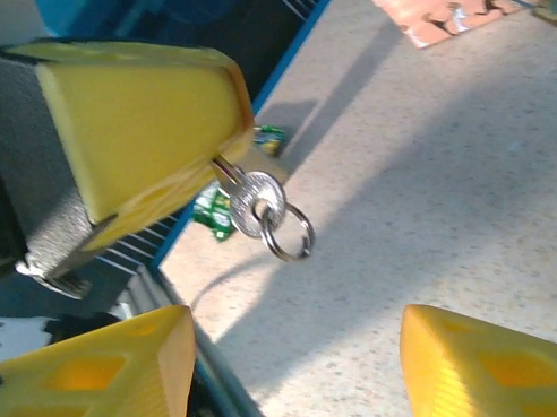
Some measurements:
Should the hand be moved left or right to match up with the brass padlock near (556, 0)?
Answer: Right.
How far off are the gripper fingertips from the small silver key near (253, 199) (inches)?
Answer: 1 inch.
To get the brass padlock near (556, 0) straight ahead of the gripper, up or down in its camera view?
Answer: Up.
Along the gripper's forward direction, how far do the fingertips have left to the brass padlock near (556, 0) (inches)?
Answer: 12 inches.
